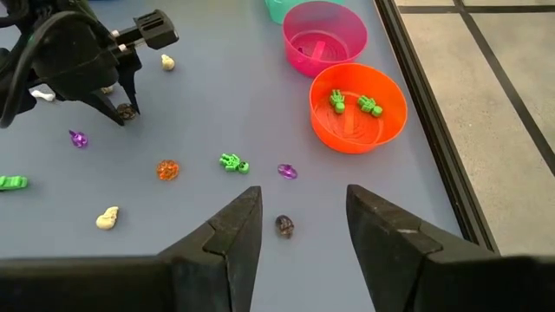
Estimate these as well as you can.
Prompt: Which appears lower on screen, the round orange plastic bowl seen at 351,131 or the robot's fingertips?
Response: The robot's fingertips.

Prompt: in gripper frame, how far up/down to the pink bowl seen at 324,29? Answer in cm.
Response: Up 8.4 cm.

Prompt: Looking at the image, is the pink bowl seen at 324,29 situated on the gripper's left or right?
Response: Right.

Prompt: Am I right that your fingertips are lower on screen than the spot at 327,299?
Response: Nope.

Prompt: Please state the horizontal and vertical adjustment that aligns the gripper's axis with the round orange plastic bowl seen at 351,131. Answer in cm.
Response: Right 8.6 cm / down 4.5 cm.

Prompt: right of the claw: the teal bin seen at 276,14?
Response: Nope.

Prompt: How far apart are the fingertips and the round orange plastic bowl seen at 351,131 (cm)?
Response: 27.4 cm.

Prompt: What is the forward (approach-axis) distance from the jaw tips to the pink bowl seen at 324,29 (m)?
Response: 0.375 m.

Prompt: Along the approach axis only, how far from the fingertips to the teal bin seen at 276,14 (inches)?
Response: 15.1 in.

